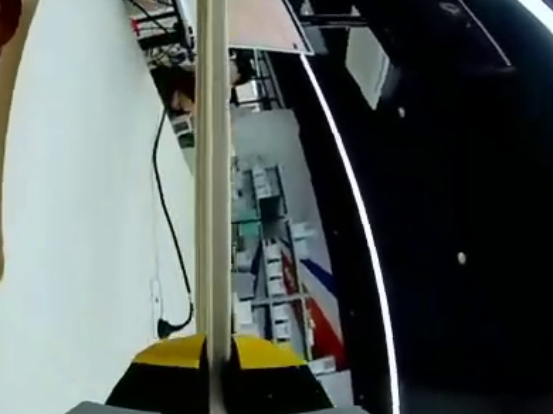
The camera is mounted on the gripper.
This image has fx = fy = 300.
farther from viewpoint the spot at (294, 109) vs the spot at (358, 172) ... the spot at (294, 109)
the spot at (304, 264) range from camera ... 5.15 m
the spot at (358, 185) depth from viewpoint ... 4.12 m
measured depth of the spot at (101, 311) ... 0.27 m
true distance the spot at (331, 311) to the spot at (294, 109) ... 3.86 m
